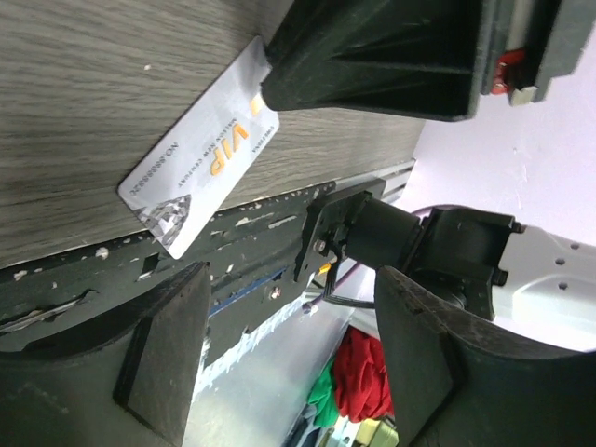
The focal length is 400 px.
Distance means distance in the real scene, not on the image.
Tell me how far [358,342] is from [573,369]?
27.86 inches

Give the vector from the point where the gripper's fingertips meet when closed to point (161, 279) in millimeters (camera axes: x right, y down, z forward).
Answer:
(-55, 5, 22)

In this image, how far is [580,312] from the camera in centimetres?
27.0

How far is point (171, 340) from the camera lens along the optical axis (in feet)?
0.343

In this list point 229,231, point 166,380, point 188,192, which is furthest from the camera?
point 229,231

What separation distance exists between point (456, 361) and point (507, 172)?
59.8 centimetres

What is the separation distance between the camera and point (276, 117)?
0.653ft

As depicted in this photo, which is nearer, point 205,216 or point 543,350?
point 543,350

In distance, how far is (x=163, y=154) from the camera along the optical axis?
14.1 centimetres

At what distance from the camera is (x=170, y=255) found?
170 mm

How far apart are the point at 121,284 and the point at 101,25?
0.089 m

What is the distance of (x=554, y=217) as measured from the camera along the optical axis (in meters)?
0.577

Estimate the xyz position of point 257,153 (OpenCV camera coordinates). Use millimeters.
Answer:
(-20, -34, 198)

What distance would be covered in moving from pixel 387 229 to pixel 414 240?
0.025 m

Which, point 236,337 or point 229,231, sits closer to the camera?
point 229,231

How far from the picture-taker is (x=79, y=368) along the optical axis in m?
0.061

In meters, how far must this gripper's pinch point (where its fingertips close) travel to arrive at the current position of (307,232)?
0.156

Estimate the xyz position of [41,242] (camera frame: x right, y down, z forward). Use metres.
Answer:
(-0.073, 0.005, 0.113)

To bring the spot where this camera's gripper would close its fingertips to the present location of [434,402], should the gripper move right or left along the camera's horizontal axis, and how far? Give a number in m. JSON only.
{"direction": "right", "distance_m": 0.032}

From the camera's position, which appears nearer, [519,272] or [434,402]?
[434,402]

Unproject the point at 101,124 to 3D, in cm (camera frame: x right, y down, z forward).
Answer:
(-5.6, -2.8, 11.4)

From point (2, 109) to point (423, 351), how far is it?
0.111 metres

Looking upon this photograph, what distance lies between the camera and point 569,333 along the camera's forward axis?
0.937ft

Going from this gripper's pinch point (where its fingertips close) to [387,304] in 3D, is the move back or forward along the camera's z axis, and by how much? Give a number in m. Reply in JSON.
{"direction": "back", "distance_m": 0.022}

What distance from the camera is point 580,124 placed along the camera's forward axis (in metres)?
0.538

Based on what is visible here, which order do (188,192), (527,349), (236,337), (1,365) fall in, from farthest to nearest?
(236,337)
(188,192)
(527,349)
(1,365)

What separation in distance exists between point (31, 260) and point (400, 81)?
0.134m
